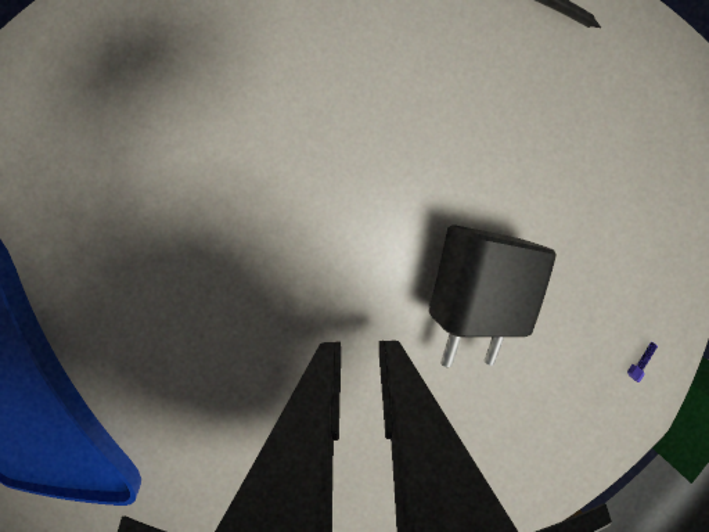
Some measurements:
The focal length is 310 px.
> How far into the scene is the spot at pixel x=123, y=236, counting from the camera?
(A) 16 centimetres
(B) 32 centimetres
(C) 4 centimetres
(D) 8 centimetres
(D)
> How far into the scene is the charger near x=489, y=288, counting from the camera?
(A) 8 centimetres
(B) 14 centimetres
(A)
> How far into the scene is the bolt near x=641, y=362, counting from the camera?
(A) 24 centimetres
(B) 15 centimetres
(B)
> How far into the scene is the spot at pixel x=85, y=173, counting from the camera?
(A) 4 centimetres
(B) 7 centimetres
(B)
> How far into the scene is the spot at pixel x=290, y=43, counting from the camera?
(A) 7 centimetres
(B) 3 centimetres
(A)
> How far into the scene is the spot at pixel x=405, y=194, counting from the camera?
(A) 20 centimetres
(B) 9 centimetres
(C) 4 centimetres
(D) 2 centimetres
(B)
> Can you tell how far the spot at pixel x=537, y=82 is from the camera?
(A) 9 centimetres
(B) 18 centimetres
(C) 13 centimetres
(A)
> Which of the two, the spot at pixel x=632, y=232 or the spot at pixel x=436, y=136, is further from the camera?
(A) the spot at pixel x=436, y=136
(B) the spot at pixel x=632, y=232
(B)
